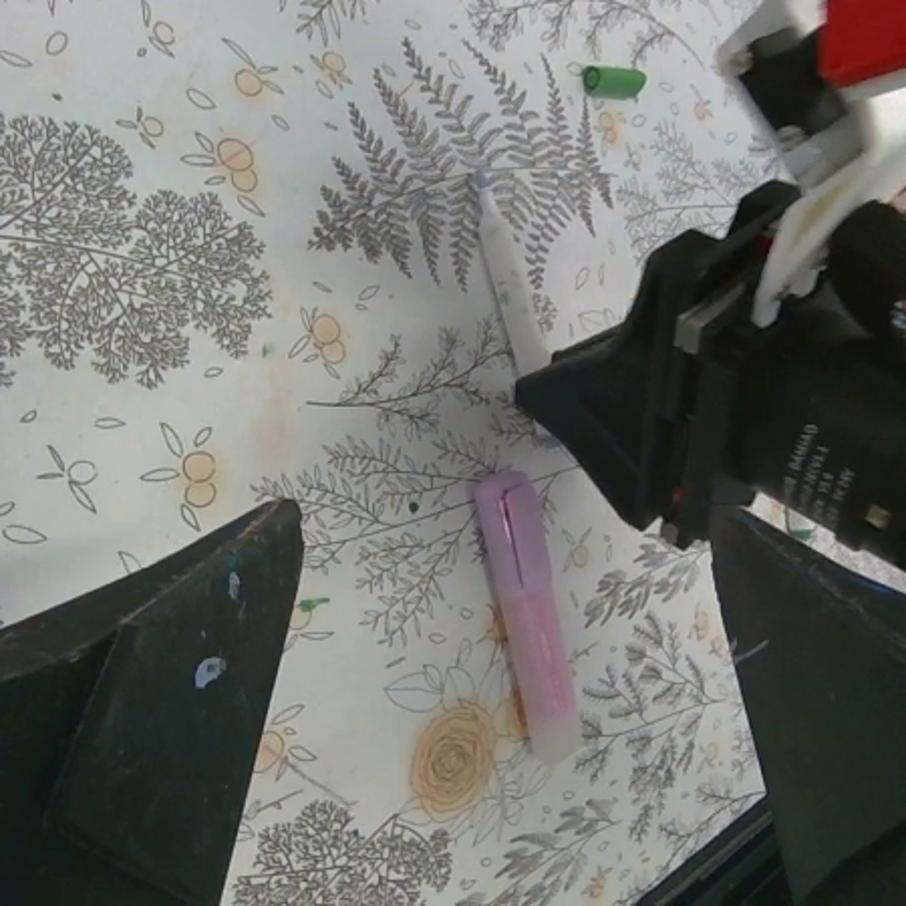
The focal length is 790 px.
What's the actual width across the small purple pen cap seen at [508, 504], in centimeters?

2.0 cm, roughly.

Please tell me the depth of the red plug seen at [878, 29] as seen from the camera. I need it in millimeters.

The red plug seen at [878, 29] sits about 143 mm away.

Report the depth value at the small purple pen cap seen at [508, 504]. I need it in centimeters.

29.3 cm, roughly.

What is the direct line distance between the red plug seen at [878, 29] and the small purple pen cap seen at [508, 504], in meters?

Just about 0.193 m.

